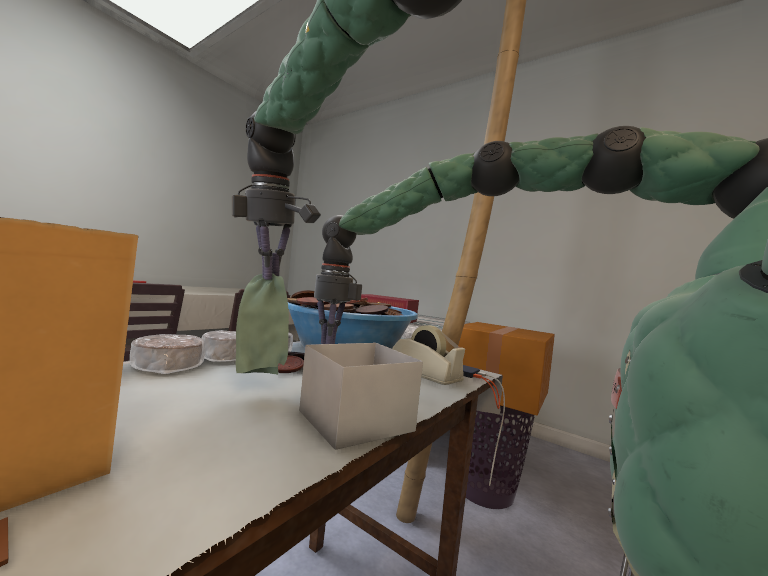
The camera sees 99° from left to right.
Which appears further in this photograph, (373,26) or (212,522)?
(373,26)

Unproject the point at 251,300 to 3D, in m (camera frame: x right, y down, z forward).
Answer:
(-0.240, 0.023, 0.594)

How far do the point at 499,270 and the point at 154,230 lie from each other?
284.3 cm

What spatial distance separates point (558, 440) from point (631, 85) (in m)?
2.334

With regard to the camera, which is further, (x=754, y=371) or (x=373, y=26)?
(x=373, y=26)

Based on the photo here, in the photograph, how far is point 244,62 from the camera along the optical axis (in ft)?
9.149

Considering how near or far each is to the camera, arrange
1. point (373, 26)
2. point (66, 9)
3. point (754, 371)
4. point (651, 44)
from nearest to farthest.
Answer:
point (754, 371) → point (373, 26) → point (651, 44) → point (66, 9)

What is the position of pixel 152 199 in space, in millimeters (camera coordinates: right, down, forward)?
(-1925, -736, 2726)

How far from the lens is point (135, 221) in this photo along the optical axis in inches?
104.18

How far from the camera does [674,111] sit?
1936 mm

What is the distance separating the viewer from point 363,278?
3252 mm

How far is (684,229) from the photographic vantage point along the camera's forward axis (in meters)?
1.890

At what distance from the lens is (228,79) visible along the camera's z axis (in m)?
3.070

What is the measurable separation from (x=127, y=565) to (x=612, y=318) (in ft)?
8.036

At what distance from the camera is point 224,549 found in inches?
11.15

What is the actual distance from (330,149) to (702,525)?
385.5 centimetres

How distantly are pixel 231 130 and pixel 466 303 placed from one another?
3089 millimetres

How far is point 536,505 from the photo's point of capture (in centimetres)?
154.0

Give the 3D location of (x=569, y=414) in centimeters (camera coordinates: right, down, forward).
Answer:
(123.5, 84.2, 218.3)

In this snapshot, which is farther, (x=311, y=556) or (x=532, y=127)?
(x=532, y=127)

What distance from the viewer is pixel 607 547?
1.321 m

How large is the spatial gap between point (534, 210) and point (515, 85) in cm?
98.1

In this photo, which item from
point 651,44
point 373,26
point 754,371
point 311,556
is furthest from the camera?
point 651,44
